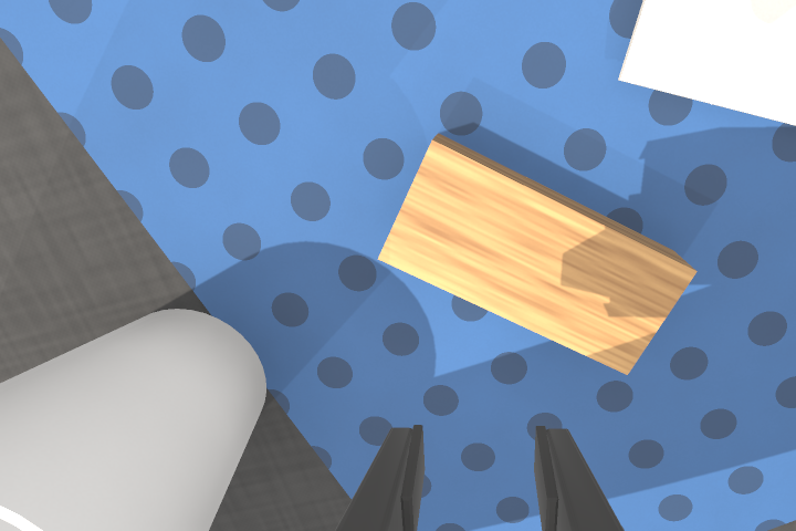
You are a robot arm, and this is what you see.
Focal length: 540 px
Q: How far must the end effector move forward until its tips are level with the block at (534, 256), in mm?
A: 75 millimeters
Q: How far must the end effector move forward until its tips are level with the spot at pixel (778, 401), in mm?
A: 93 millimeters
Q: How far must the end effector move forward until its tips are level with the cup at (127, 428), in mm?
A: 26 millimeters
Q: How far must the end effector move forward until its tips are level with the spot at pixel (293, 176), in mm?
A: 98 millimeters
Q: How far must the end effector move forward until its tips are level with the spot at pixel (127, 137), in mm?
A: 100 millimeters
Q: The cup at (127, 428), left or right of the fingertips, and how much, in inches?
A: left by 3.4 inches
